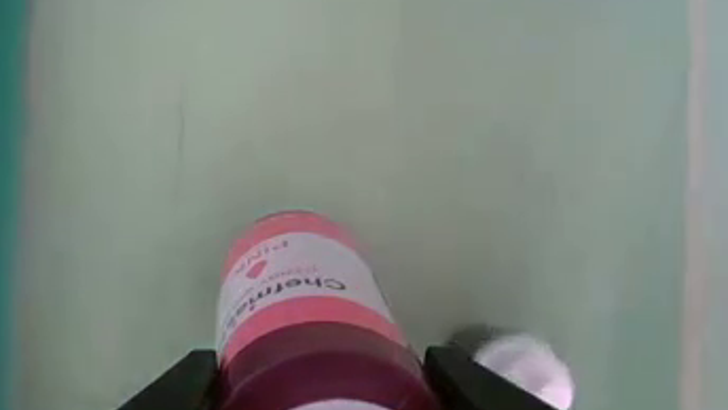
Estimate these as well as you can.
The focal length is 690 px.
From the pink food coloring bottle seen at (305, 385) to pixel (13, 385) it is 112 millimeters.
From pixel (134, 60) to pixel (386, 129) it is 66 millimeters.
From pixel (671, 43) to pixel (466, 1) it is 51 millimeters.
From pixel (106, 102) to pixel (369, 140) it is 67 millimeters.
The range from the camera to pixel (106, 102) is 167 millimeters.
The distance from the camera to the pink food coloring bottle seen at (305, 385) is 85 millimeters.
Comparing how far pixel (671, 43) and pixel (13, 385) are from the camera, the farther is pixel (671, 43).
